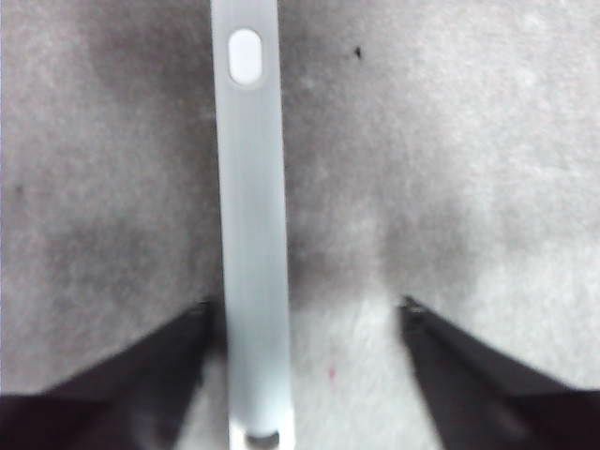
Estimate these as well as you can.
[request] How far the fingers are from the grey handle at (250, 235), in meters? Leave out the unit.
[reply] 0.031
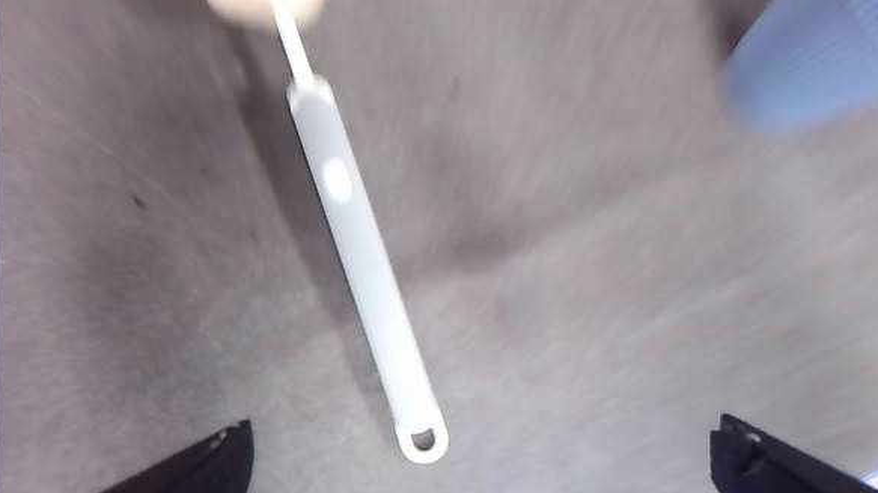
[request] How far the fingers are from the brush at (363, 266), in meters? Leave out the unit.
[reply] 0.166
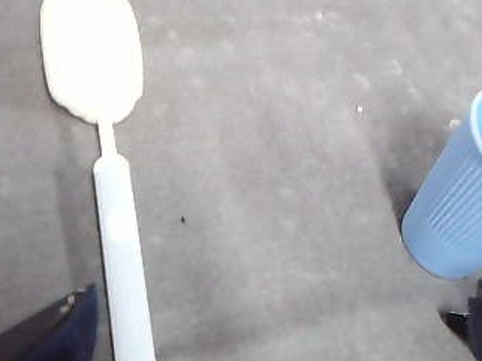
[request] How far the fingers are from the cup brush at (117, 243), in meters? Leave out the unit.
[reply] 0.232
